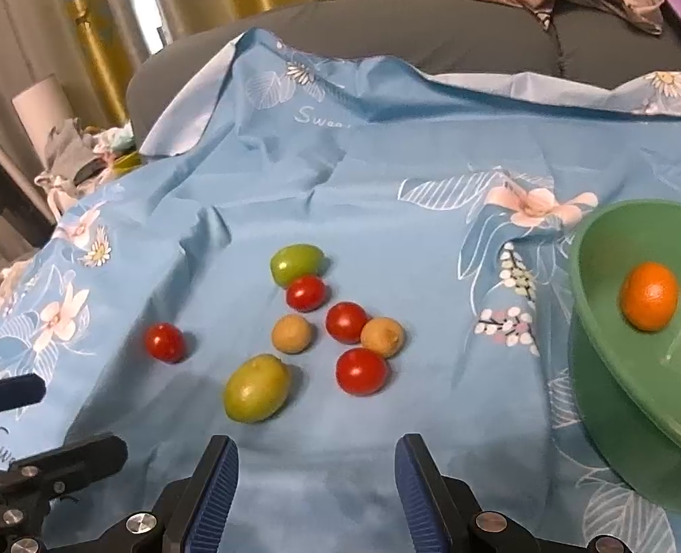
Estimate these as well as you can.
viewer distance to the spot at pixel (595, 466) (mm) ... 168
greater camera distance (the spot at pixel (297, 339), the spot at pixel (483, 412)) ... spot at pixel (297, 339)
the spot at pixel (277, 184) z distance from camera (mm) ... 420
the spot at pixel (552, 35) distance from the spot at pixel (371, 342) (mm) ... 583
